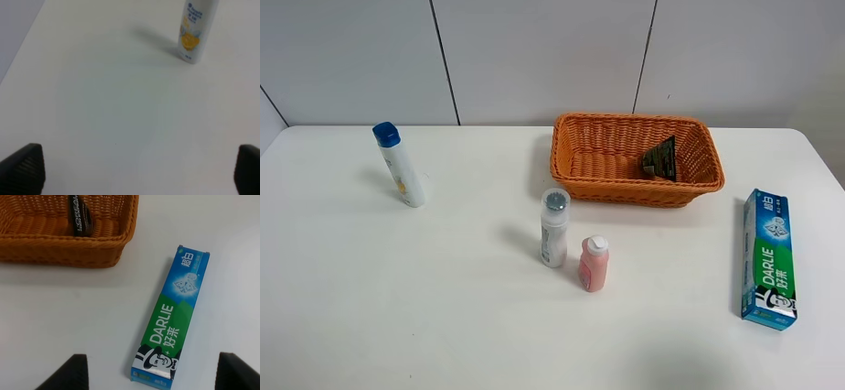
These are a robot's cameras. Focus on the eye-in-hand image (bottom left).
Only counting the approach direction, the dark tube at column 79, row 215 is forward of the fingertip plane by 35.8 centimetres.
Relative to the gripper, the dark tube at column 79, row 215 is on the left.
